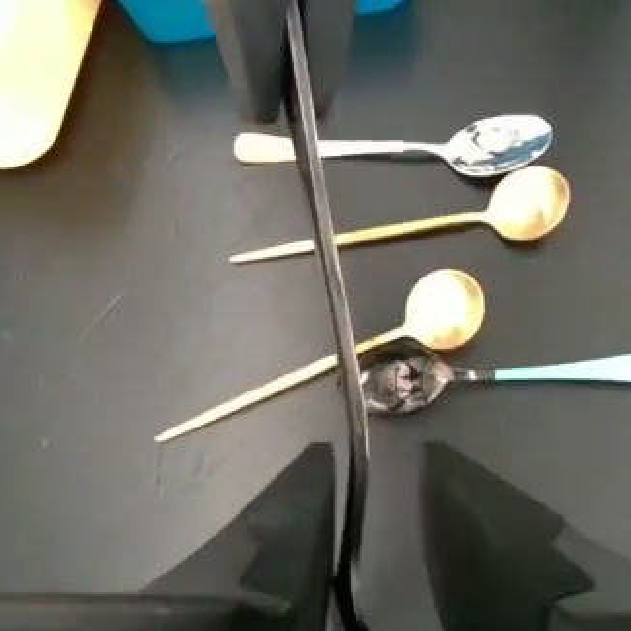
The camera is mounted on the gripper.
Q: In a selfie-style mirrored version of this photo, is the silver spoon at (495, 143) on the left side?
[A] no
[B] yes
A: [B] yes
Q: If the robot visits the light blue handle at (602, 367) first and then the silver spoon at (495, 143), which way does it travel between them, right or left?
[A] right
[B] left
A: [B] left
